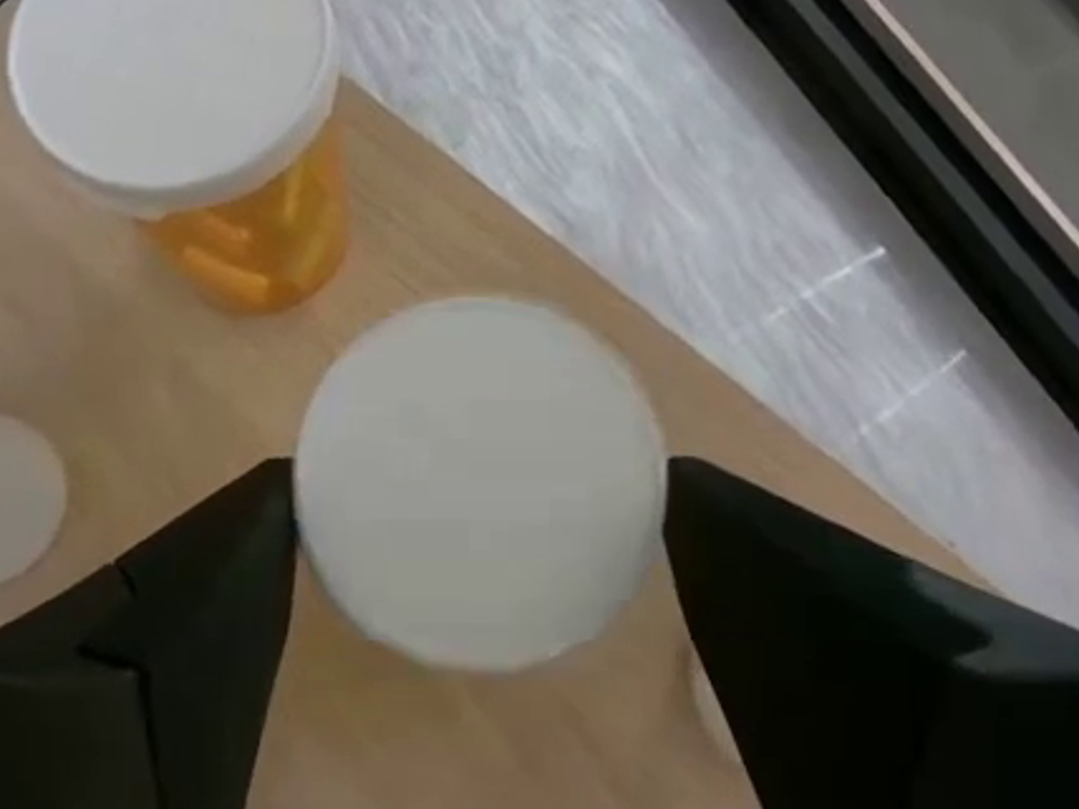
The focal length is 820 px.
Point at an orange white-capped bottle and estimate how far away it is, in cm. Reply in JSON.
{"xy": [172, 44], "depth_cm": 11.0}
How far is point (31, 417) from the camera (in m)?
0.17
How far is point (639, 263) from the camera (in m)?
0.23
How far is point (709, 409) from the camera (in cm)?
16.9
